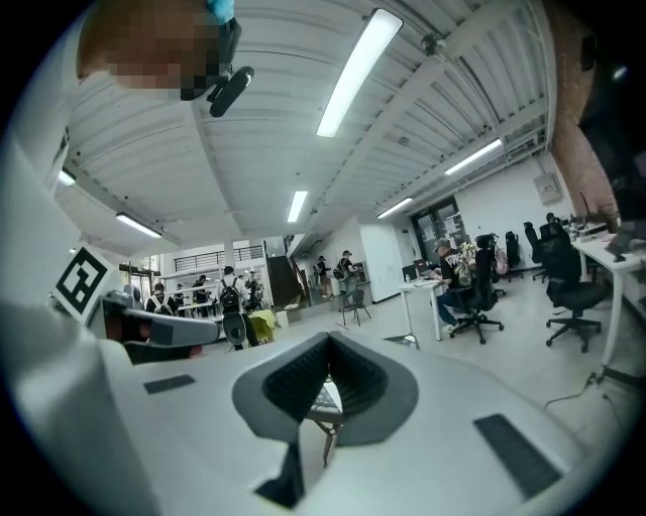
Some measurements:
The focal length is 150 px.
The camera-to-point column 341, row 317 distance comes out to 367 centimeters.
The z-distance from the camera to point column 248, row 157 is 170 centimeters.
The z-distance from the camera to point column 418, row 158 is 236 centimeters.
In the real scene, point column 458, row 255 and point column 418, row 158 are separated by 202 centimeters, point to point.
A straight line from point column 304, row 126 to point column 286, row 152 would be 47 centimeters long.
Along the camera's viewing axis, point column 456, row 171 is 272 centimeters out.
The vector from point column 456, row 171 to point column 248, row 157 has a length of 433 centimeters.
